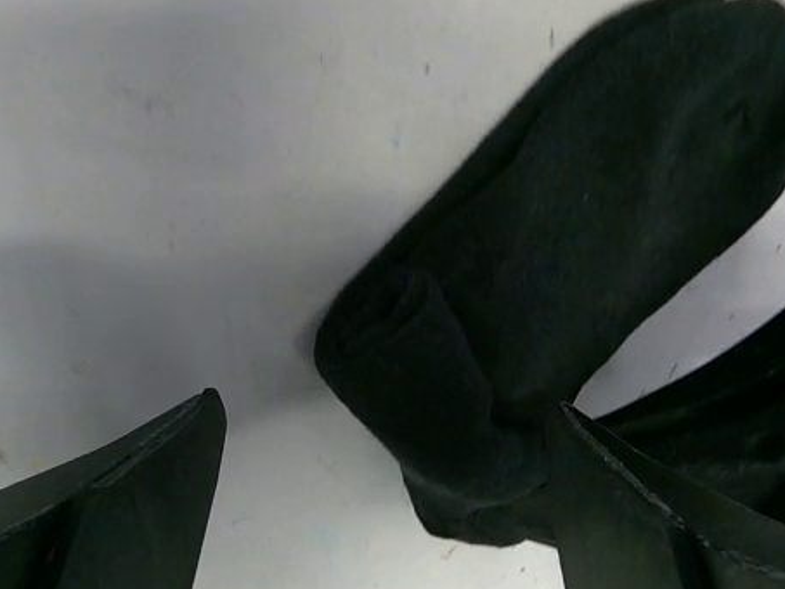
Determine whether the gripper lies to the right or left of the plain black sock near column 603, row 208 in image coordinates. left
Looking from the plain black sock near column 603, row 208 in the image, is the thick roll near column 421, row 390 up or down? down
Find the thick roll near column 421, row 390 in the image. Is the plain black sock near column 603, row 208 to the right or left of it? right
